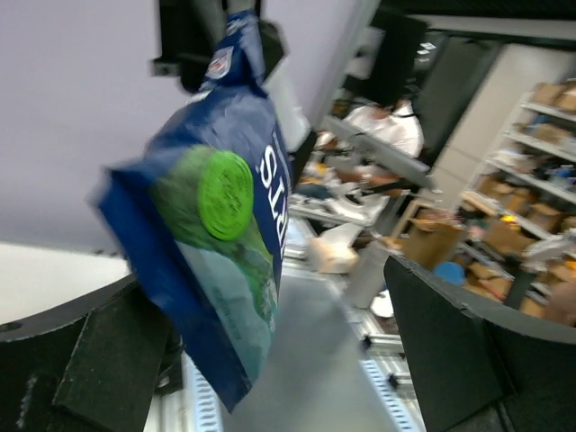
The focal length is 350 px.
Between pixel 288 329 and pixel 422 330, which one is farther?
pixel 288 329

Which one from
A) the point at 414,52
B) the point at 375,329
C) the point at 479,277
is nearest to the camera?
the point at 414,52

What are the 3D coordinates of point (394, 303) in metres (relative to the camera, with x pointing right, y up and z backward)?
(0.042, -0.034, -0.139)

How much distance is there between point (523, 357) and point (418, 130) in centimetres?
160.7

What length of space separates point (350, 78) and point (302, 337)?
2.065 feet

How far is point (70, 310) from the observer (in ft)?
0.285

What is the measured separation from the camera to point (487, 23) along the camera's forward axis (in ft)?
12.347

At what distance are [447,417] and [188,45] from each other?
242 millimetres

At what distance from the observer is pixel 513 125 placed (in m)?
3.957

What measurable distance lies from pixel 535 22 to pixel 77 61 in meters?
4.476

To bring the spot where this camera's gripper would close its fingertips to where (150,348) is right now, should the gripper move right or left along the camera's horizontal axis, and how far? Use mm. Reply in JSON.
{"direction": "left", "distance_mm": 44}

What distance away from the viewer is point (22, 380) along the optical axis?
6.0cm

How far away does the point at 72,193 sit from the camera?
72.5 cm

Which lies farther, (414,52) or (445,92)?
(445,92)

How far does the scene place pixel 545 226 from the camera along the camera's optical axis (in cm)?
370.7

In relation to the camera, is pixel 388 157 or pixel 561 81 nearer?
pixel 388 157

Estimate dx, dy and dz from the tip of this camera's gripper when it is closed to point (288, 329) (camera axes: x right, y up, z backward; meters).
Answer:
(0.000, -0.220, -0.610)

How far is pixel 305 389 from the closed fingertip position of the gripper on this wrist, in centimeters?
56.5

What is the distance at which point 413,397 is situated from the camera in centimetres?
72.0

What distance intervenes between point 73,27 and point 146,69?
4.98 inches

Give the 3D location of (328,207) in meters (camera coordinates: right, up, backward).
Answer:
(0.168, 0.050, -1.491)

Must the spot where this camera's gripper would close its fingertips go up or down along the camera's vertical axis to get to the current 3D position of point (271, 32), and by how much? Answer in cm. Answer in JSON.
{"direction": "up", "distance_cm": 20.3}

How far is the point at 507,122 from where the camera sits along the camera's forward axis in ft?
13.044

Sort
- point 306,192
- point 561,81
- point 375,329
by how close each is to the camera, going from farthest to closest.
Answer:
point 561,81 > point 306,192 > point 375,329

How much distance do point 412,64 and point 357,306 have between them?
61.7cm

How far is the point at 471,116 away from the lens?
4196 millimetres

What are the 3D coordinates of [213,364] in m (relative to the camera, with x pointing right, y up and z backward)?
(-0.023, -0.045, -0.108)
